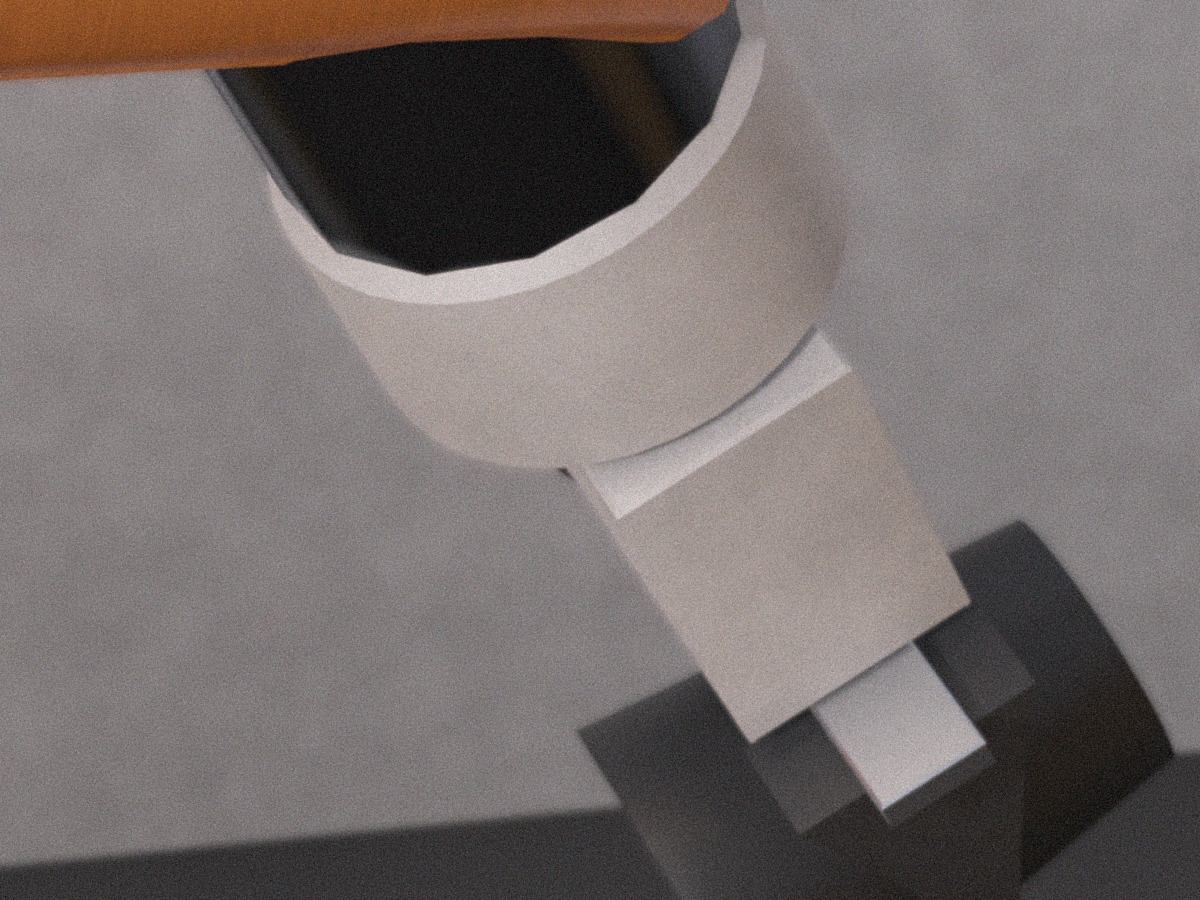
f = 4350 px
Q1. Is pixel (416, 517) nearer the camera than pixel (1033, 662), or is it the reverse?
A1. It's pixel (1033, 662).

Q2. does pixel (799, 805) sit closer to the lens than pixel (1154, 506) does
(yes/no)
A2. yes

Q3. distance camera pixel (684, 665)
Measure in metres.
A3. Maybe 3.39 m.

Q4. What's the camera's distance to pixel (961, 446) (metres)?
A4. 3.39 m, roughly.

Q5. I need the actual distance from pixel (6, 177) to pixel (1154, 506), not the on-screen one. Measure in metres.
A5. approx 0.96 m

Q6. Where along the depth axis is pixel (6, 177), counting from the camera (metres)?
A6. 3.11 m or so.

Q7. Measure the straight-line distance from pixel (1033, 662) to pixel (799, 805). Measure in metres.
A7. Roughly 0.07 m.

